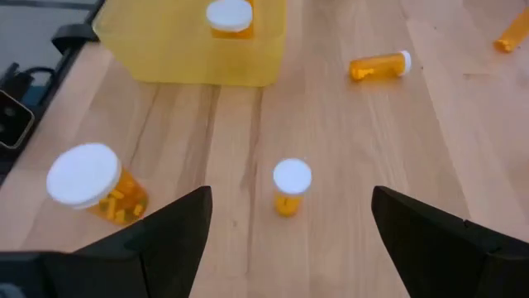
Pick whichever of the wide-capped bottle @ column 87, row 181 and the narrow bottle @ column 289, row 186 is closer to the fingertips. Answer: the narrow bottle
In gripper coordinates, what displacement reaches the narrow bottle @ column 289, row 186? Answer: right by 0.5 cm, then down by 2.9 cm, then forward by 6.2 cm
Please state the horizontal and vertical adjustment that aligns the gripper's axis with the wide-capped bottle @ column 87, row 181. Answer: left by 12.8 cm, then down by 2.5 cm
